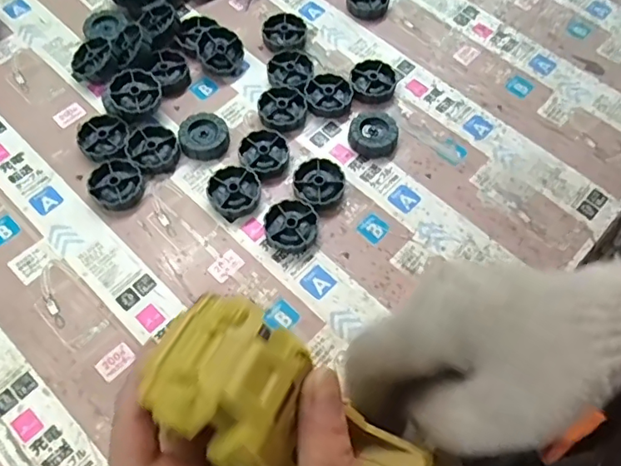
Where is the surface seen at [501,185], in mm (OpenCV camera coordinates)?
(148, -36, 409)

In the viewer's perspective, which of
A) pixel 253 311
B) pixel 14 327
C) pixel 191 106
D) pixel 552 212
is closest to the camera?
pixel 253 311

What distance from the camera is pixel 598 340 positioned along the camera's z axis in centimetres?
22.4

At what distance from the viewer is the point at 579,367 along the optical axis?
8.56 inches

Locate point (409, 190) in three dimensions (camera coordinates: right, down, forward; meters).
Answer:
(0.077, -0.033, 0.410)

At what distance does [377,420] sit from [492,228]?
191mm

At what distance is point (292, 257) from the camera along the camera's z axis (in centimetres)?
38.2

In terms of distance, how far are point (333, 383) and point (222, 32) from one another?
339 mm

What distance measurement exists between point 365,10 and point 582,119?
211 millimetres

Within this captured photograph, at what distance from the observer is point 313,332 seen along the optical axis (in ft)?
1.177

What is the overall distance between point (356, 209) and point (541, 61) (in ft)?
0.730

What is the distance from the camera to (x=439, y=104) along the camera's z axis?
44.6 cm

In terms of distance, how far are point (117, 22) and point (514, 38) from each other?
0.354 metres

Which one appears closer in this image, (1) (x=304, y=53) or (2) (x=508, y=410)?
(2) (x=508, y=410)

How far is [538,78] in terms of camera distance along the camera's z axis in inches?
17.92

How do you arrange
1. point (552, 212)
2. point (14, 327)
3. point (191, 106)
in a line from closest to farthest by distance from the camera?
point (14, 327), point (552, 212), point (191, 106)

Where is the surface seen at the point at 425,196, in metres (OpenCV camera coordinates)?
(0.089, -0.028, 0.406)

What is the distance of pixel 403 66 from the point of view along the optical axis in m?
0.457

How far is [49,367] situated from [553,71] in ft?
1.505

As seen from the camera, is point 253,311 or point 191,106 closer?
point 253,311

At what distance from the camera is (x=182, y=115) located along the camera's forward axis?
1.432 feet

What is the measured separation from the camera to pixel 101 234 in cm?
38.5
